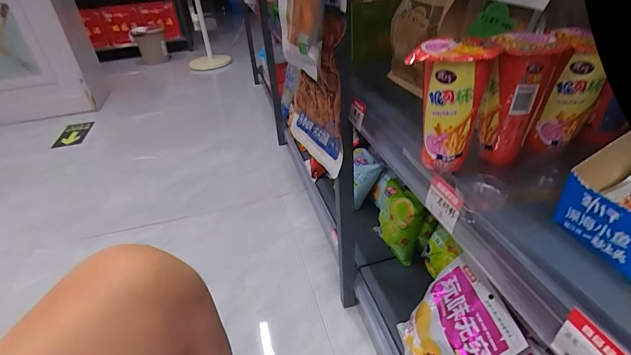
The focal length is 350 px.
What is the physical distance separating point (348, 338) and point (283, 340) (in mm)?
144

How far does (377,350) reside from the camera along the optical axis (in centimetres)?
75.9

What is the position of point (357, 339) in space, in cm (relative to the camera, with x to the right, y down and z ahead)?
(9.3, 36.2, 79.0)

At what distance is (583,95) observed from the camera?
12.60 inches

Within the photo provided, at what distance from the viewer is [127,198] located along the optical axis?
5.079 feet

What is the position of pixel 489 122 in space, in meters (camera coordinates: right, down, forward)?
(0.168, -0.054, 0.342)

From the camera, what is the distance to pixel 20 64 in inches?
67.65

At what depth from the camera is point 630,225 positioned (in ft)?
0.742

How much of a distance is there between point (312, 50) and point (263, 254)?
710 mm

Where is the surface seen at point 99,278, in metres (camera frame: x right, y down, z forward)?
(-0.217, 0.102, 0.355)

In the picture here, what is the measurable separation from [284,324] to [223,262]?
1.022 ft

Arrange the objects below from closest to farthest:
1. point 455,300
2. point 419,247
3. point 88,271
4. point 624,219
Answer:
1. point 624,219
2. point 88,271
3. point 455,300
4. point 419,247

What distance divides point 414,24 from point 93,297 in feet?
1.739

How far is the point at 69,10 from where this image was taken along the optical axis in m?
1.567

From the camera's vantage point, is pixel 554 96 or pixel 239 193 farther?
pixel 239 193

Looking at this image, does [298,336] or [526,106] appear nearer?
[526,106]

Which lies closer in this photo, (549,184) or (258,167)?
(549,184)

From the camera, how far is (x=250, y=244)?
3.601ft

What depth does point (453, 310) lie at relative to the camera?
551 mm

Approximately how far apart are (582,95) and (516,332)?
12.96 inches

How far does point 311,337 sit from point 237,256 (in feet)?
1.177

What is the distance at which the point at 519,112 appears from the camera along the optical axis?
0.321 metres

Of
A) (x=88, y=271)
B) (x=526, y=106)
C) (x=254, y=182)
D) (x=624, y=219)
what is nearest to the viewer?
(x=624, y=219)
